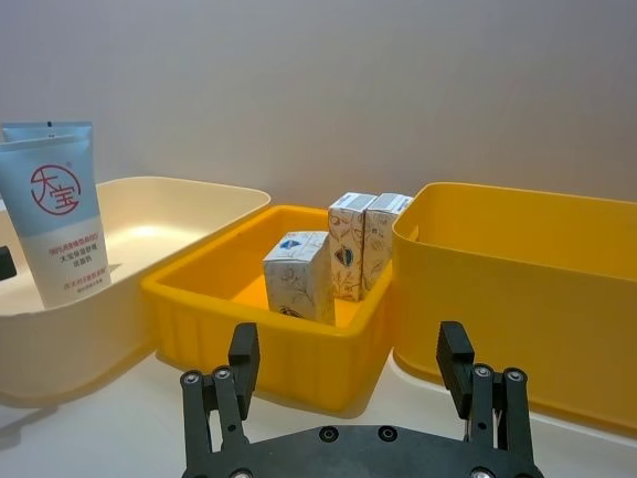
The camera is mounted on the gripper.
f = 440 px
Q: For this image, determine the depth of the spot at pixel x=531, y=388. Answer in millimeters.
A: 304 millimeters
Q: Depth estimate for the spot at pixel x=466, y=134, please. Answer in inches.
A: 17.8 inches
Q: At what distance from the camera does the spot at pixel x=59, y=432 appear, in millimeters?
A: 290 millimeters
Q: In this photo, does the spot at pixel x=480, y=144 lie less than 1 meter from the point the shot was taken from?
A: yes
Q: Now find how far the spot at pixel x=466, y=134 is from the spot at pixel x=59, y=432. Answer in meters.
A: 0.439 meters
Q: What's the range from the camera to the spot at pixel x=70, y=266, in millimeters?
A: 333 millimeters
